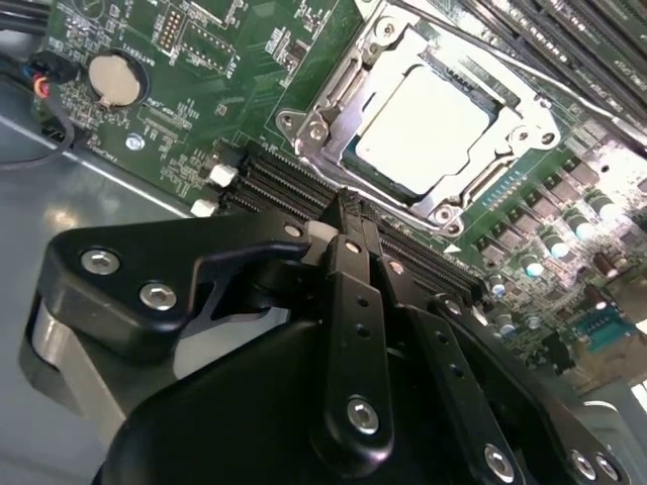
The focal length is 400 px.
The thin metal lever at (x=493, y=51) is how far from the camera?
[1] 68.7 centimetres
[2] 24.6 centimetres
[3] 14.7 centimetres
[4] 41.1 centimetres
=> [3]
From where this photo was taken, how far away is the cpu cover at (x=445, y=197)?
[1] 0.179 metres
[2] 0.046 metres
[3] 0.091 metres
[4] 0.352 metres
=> [1]
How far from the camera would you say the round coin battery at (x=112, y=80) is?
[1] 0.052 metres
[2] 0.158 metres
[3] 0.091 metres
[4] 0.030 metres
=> [2]
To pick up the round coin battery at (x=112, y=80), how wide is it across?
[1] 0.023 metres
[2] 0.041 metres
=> [1]
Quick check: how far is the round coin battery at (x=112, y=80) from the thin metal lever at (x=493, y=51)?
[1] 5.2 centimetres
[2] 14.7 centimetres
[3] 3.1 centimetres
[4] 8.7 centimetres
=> [2]
